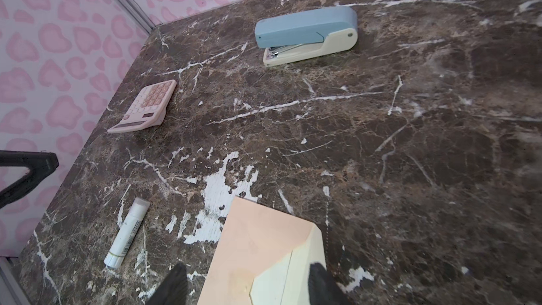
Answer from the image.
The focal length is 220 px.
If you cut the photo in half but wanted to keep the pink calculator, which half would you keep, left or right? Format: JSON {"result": "left"}
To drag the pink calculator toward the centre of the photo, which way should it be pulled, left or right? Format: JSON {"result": "right"}
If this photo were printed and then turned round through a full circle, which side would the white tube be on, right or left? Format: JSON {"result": "left"}
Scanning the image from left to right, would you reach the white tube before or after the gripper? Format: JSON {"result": "before"}
